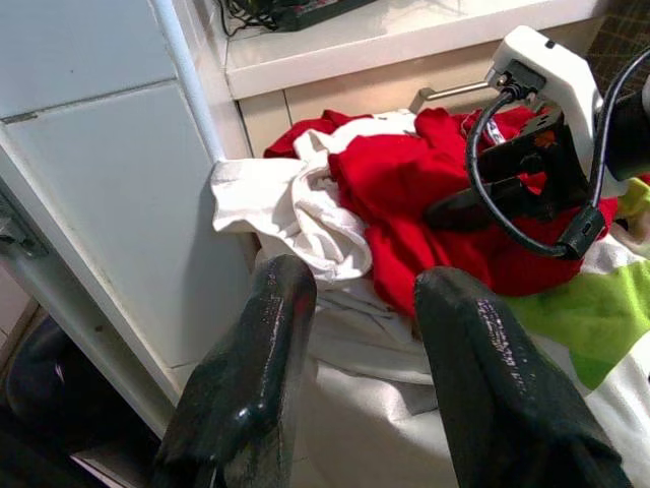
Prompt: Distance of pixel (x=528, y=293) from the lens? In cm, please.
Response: 26

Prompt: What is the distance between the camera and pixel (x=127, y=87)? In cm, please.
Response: 26

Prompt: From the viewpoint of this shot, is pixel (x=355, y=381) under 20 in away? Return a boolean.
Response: true

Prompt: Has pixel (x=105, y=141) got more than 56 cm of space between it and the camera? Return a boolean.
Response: false

